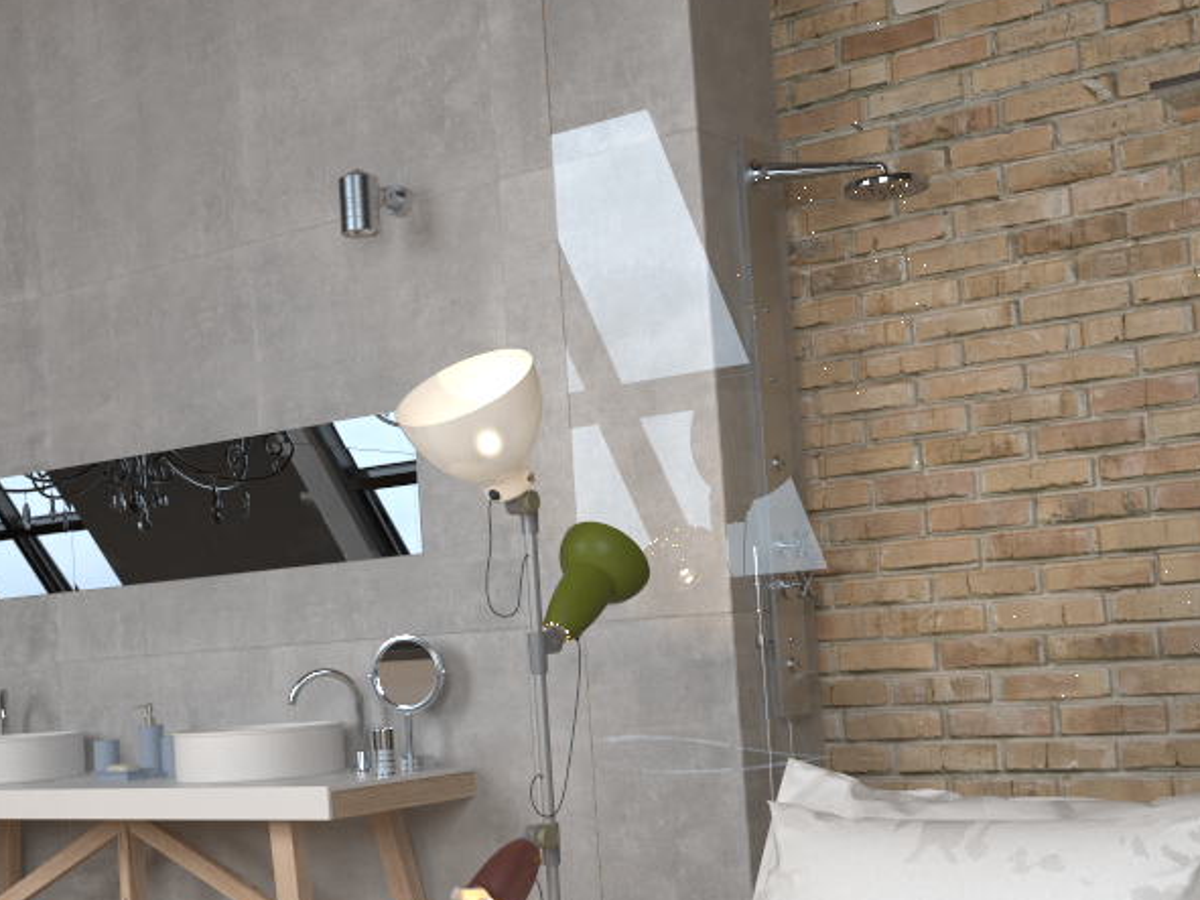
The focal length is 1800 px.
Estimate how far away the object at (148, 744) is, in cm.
503.2
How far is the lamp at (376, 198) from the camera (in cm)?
463.1
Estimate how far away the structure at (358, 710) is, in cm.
466.5
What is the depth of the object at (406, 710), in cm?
455.5
